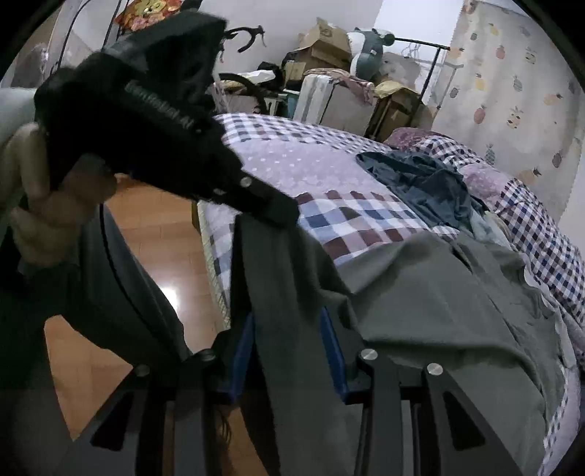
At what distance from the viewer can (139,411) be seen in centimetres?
4.5

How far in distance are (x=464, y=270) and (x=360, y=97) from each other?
1.244 meters

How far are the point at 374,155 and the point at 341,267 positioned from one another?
46.1 centimetres

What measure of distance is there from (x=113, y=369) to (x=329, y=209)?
2.378 feet

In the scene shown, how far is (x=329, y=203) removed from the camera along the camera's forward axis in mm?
296

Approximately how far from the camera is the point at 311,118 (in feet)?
3.757

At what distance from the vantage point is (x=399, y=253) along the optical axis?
22.9 cm

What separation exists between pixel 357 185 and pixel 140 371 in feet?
1.244

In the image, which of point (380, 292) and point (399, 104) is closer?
point (380, 292)

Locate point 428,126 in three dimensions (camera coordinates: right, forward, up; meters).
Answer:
(0.996, 1.186, 0.909)

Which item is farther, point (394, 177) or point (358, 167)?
point (394, 177)

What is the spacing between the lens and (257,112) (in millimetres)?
1316

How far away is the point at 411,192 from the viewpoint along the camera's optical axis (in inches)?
18.35

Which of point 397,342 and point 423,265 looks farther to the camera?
point 423,265

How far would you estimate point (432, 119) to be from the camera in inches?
44.80

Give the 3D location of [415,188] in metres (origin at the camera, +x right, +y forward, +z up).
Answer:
(0.316, 0.480, 0.165)

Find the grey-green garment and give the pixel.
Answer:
(285,293)

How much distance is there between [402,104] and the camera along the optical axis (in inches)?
44.01
